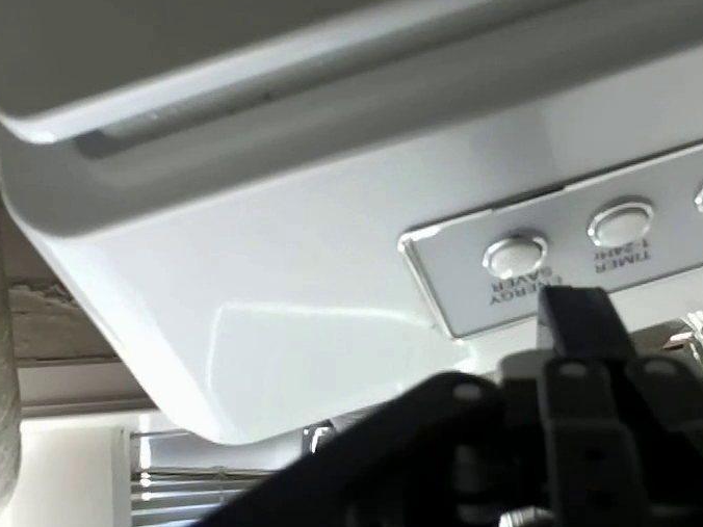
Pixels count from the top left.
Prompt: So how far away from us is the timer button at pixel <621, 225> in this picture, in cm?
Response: I'd estimate 16.9 cm.

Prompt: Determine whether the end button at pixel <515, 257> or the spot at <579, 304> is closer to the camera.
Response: Pretty sure it's the spot at <579, 304>.

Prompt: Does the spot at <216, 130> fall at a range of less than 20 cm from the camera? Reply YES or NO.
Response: YES.

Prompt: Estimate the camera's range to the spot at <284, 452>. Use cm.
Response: I'd estimate 123.6 cm.

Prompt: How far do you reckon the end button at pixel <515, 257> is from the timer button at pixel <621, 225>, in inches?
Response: Approximately 1.0 in.

